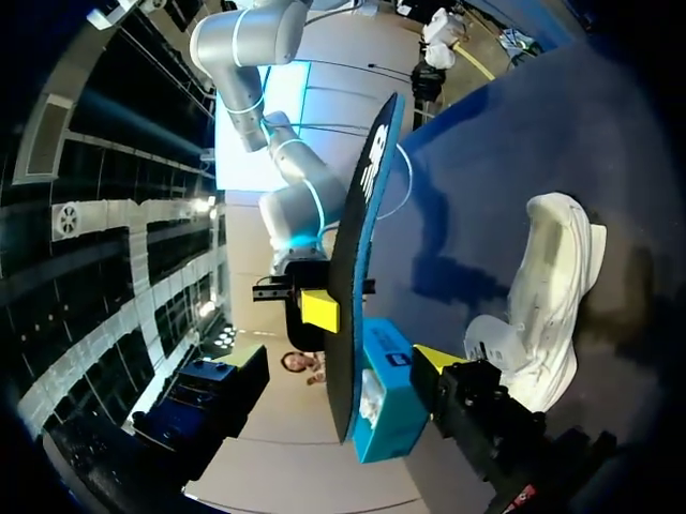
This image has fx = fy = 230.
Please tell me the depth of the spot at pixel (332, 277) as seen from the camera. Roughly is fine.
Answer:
17 centimeters
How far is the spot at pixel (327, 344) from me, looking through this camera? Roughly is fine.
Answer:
19 centimeters
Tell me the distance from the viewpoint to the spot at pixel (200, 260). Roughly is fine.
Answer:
582 centimeters
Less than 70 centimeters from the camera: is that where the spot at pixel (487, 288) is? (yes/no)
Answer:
Yes
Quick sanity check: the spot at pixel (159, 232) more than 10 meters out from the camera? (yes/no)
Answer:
No
